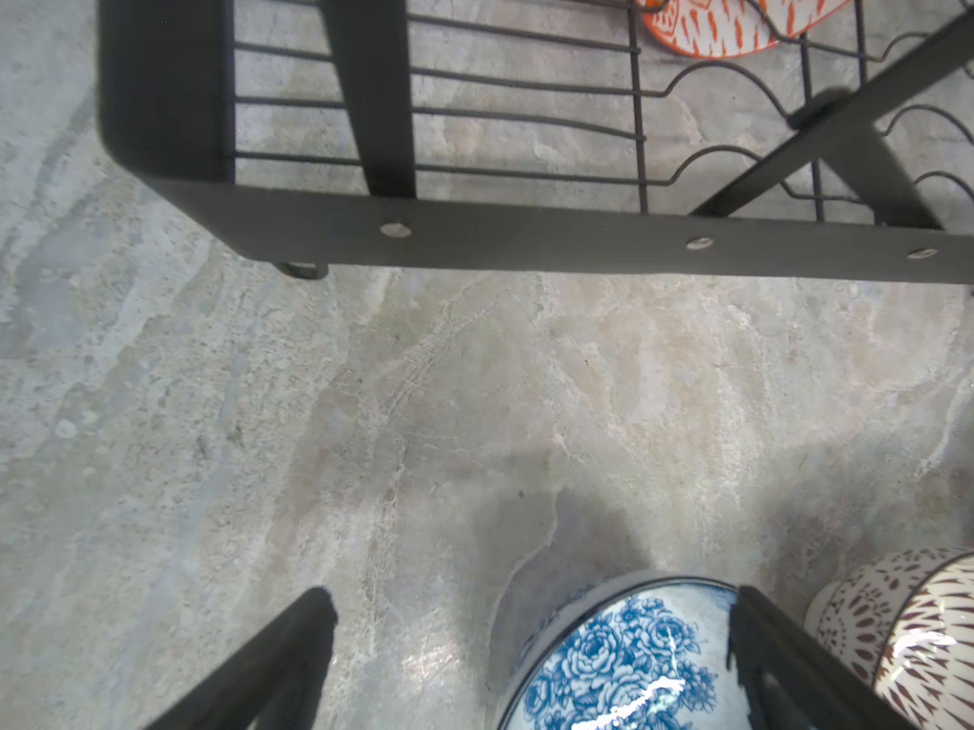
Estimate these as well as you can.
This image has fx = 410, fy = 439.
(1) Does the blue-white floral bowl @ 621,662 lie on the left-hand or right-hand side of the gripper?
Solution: right
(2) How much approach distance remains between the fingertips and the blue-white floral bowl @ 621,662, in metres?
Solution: approx. 0.041 m
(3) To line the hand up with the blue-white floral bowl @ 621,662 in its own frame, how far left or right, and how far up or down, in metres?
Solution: 0.039 m right, 0.092 m down
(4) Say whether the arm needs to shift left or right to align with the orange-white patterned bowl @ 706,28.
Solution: right
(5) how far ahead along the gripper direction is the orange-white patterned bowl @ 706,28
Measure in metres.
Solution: approx. 0.175 m
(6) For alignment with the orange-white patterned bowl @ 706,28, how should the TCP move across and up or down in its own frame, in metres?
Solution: 0.084 m right, 0.137 m up
